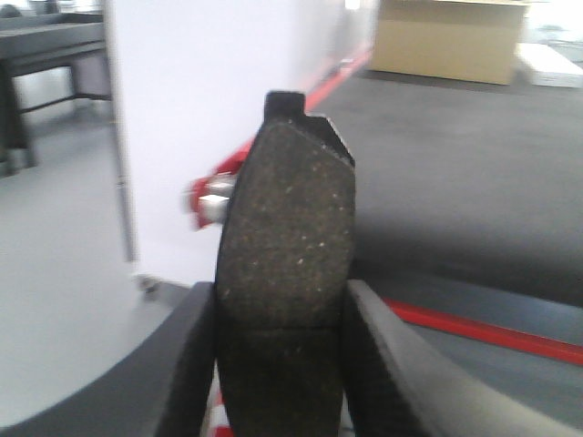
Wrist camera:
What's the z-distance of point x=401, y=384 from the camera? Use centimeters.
The range from the camera to point x=401, y=384 is 7.6 centimeters.

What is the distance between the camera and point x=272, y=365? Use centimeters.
The estimated depth of point x=272, y=365 from the camera is 11.0 centimeters.

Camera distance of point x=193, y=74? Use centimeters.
The estimated depth of point x=193, y=74 from the camera is 124.9 centimeters.

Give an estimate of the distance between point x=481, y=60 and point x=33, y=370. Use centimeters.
The real-world distance between point x=481, y=60 and point x=33, y=370 is approximately 169.0 centimeters.

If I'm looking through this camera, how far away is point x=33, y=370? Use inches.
The distance between the lens and point x=33, y=370 is 54.8 inches.

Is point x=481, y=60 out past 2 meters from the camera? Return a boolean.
false

